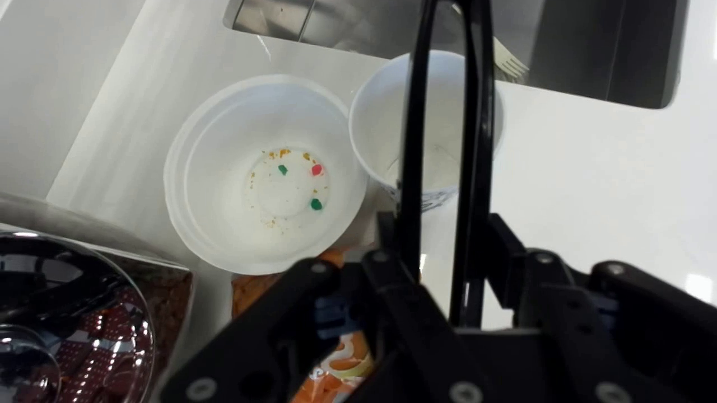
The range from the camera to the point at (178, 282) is 268 mm.
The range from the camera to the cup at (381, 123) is 282 mm.
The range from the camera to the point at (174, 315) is 263 mm.
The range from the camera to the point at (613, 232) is 312 mm.
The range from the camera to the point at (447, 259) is 323 mm.
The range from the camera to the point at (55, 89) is 364 mm.
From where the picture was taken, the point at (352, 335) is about 236 mm away.
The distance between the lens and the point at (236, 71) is 396 mm.
